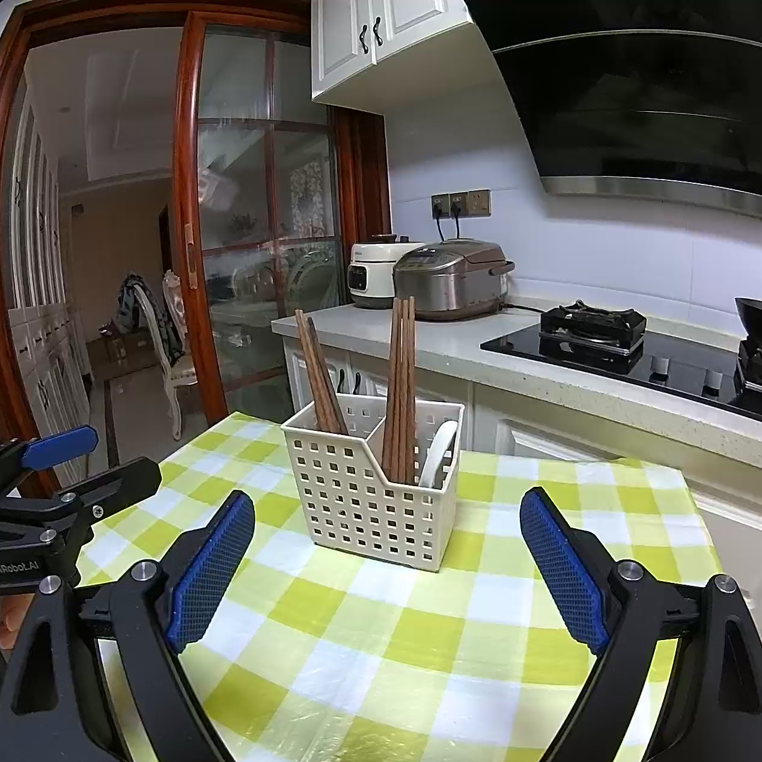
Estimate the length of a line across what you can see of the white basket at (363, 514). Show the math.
True span ≈ 16.1 cm
Edges: (361, 554), (374, 396)
Span in the image = √((374 − 361)² + (554 − 396)²) = 159 px
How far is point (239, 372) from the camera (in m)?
1.33
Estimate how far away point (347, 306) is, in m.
1.34
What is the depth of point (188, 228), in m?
1.00
